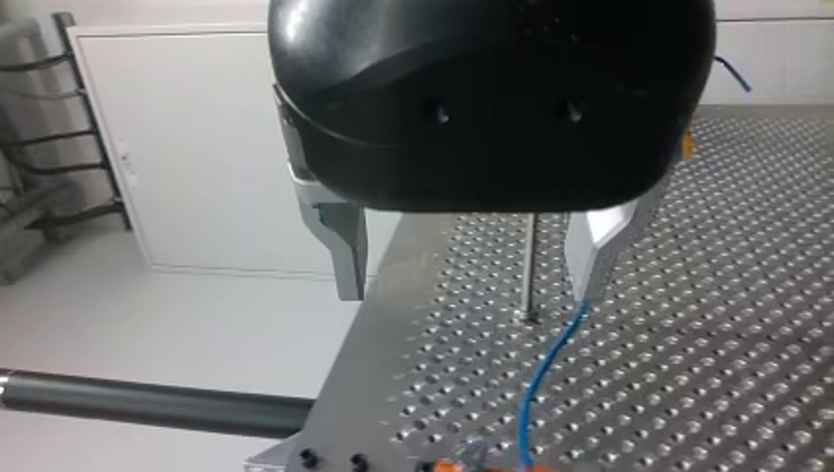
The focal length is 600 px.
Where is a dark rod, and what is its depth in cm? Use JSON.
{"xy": [154, 406], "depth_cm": 43.6}
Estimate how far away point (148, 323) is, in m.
1.606
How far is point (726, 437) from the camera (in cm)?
34.9
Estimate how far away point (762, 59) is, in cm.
120.9
